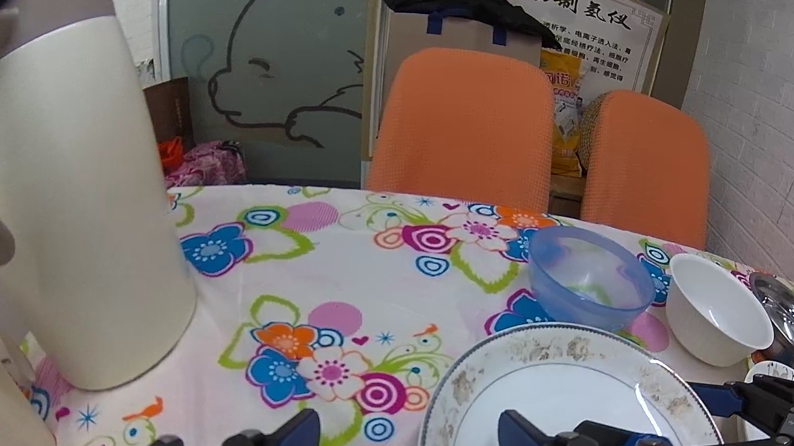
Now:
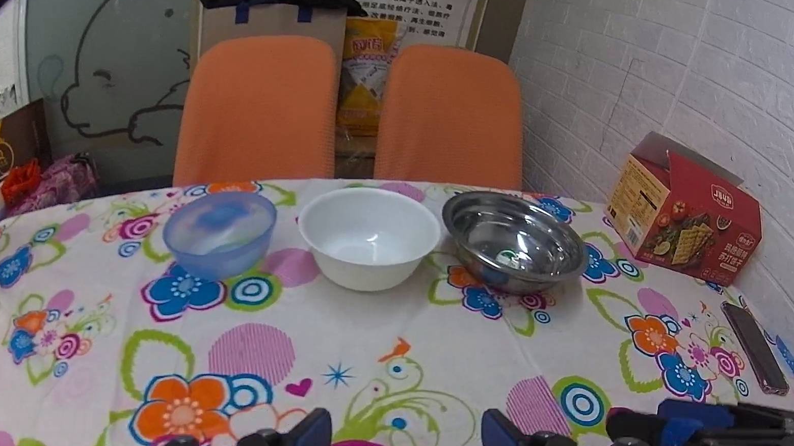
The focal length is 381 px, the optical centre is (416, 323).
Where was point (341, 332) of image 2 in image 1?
hidden
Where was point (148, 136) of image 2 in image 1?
[307, 136]
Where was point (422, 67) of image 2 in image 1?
[629, 114]
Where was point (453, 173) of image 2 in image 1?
[650, 226]
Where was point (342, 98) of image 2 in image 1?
hidden
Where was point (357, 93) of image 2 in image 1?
hidden
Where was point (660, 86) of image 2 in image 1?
out of view
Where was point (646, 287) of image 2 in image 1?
out of view
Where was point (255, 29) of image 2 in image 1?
[451, 43]
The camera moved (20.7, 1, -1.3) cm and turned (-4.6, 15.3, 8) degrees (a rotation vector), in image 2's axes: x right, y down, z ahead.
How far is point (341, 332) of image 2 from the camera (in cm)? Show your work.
In image 1: hidden, so can't triangulate
Estimated depth ≈ 27.2 cm
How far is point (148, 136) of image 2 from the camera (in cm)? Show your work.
In image 1: (307, 136)
Lens distortion: too large to triangulate
Estimated depth ≈ 101.4 cm
